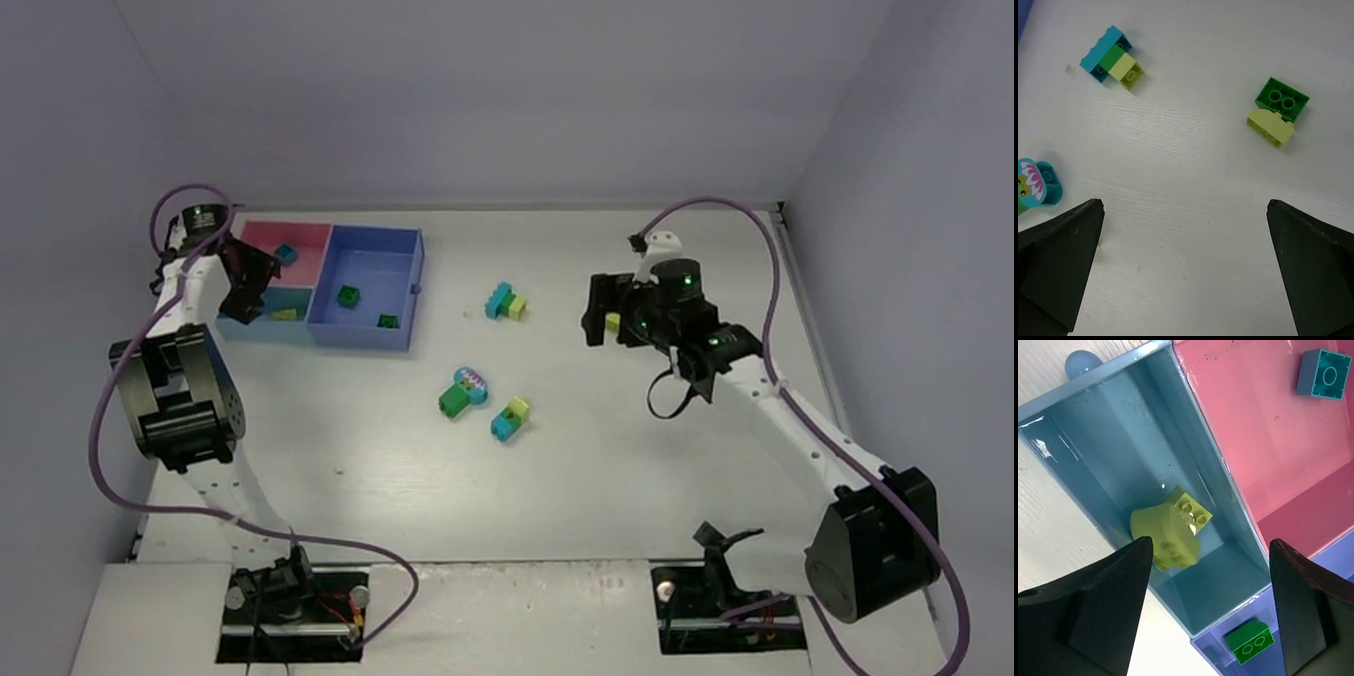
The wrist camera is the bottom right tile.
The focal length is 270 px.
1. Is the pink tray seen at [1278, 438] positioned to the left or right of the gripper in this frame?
right
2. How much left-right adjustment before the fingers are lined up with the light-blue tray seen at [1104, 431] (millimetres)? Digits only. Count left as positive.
72
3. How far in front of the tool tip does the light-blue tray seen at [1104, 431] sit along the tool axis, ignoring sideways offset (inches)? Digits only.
3
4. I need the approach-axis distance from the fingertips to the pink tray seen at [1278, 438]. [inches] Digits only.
5
